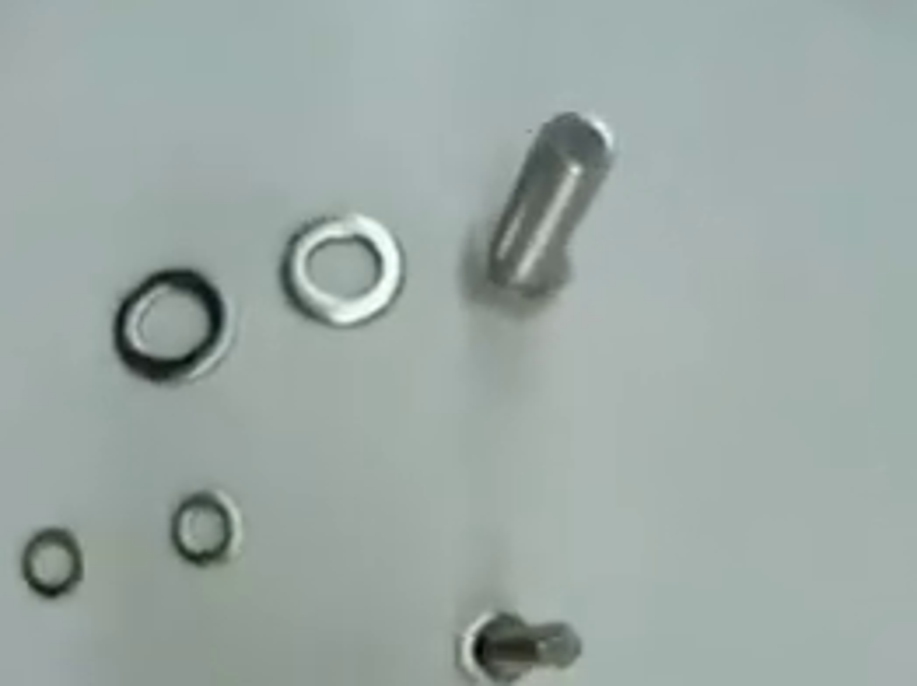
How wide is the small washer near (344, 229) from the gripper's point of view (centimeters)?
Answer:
3.4 centimeters.
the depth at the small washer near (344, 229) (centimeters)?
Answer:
21.8 centimeters.
